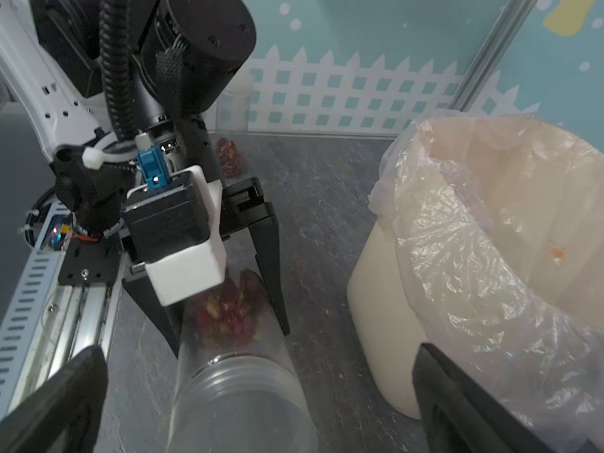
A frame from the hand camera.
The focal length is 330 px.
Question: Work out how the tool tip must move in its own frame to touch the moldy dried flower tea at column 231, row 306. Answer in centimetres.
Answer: It's 1.9 cm left, 6.3 cm down and 8.5 cm forward.

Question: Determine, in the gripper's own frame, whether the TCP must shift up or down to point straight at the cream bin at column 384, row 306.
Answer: For pointing at the cream bin at column 384, row 306, the required vertical shift in the gripper's own frame is down.

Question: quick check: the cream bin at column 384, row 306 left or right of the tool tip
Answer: The cream bin at column 384, row 306? right.

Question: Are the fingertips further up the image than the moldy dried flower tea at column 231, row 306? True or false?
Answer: False.

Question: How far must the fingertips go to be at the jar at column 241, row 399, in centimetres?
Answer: The gap is 5.3 cm.

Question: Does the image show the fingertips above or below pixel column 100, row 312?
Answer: In the image, the fingertips are below pixel column 100, row 312.

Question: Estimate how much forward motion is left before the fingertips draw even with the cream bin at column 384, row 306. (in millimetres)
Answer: 204 mm or so.

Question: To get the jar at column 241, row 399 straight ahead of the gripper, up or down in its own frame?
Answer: In the gripper frame, pointing straight at the jar at column 241, row 399 requires the gripper to move down.

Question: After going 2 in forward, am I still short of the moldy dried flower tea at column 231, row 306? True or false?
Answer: True.

